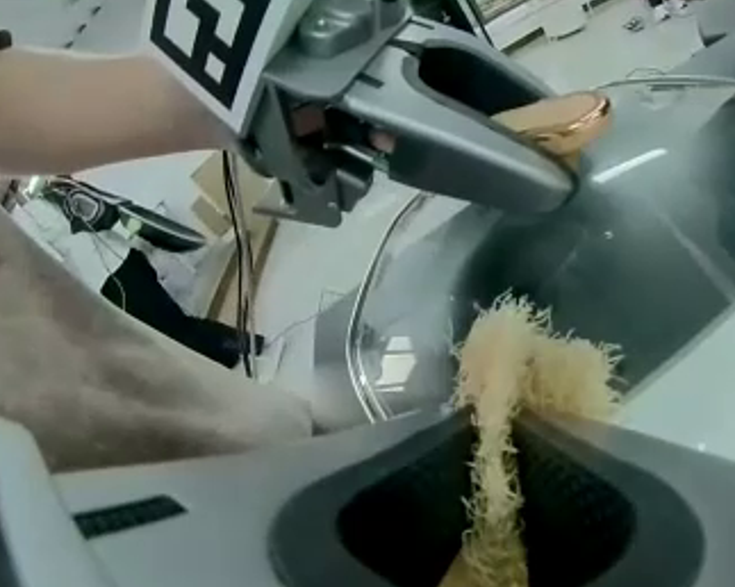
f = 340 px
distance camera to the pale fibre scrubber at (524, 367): 9cm.
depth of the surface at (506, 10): 277cm.
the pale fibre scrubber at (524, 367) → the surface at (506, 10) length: 429cm.
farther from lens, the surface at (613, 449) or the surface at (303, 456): The surface at (303, 456).
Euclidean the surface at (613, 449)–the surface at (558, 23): 378cm.
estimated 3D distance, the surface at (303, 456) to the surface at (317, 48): 13cm.
